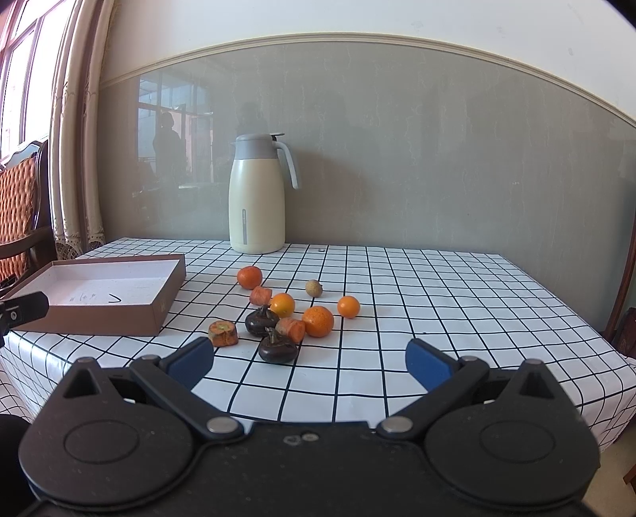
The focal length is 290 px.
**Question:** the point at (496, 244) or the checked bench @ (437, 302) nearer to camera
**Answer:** The checked bench @ (437, 302), by the look of it.

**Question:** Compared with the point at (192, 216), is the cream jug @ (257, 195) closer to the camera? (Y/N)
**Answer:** Y

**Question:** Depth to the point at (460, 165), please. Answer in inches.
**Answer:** It's 26.4 in away.

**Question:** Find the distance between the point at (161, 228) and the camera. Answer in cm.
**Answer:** Approximately 83.8 cm.

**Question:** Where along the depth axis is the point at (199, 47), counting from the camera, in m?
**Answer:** Looks like 0.651 m.

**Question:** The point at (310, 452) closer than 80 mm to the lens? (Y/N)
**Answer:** Y

